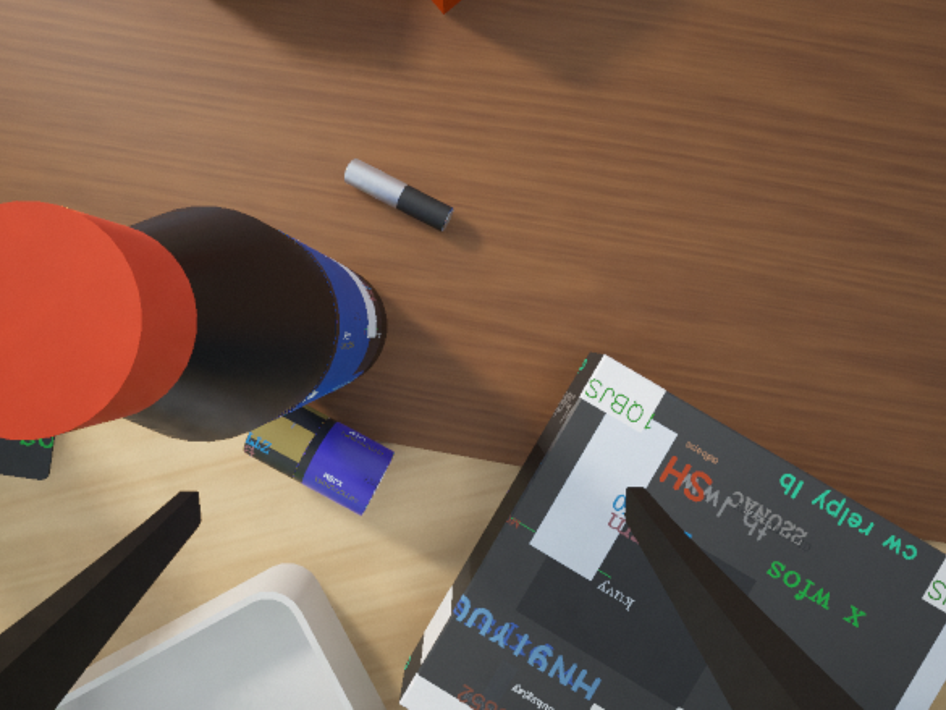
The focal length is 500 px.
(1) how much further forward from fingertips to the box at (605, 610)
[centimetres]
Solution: Only counting the approach direction, the box at (605, 610) is forward of the fingertip plane by 4.3cm.
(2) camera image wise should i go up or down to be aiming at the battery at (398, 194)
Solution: Judging by the wrist camera, the tool tip reaches alignment with the battery at (398, 194) by moving up.
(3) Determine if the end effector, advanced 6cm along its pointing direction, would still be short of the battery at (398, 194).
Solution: yes
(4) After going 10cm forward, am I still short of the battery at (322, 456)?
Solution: no
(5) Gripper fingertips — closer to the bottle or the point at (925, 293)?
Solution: Between the bottle and the point at (925, 293), my fingertips are closest to the bottle.
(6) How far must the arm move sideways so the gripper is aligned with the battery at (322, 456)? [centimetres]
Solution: The horizontal offset in the image from the tool tip to the battery at (322, 456) is 3.6cm to the left.
